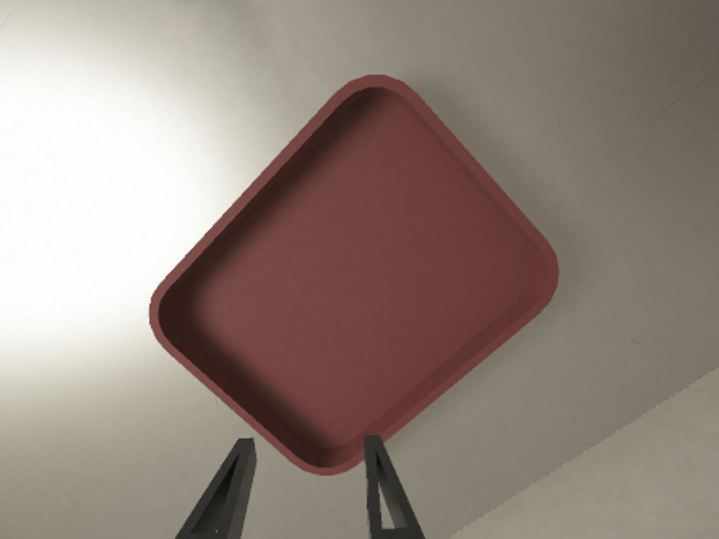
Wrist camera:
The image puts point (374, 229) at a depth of 0.33 metres.
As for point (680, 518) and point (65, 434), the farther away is point (680, 518).
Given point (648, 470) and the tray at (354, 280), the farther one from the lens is point (648, 470).
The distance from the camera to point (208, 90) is 0.31 metres.
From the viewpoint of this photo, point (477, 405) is 0.35 metres away.
